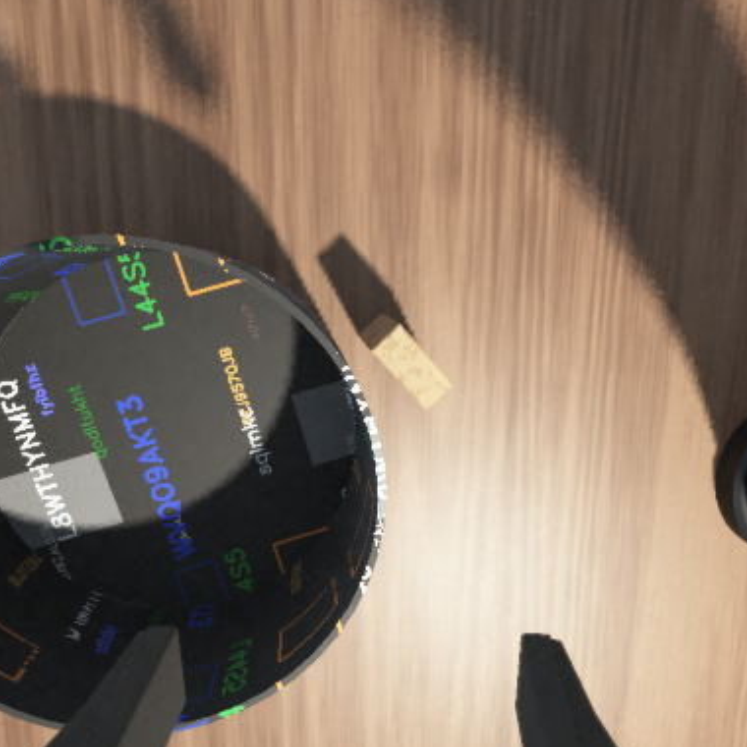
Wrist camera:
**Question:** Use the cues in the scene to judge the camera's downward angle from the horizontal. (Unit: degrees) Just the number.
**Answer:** 80

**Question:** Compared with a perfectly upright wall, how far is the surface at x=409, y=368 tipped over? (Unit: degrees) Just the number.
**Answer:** 90

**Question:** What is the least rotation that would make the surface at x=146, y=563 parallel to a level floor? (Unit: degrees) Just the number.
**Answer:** 0

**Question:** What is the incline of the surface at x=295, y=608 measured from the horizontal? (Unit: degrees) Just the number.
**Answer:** 90

